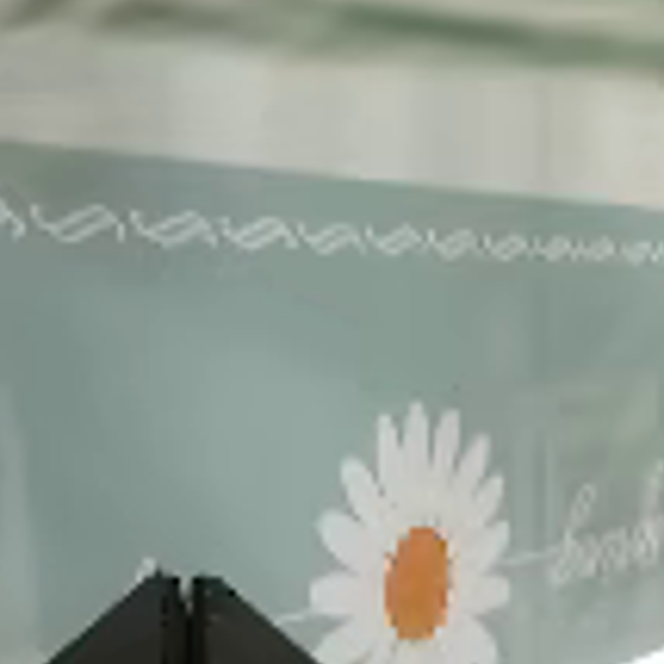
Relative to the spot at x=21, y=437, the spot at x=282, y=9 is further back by 3.0 in.
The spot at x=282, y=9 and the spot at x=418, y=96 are 2.8 in apart.
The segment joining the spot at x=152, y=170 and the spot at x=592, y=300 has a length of 9.5 in.
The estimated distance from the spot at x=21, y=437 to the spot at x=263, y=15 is 5.6 in.
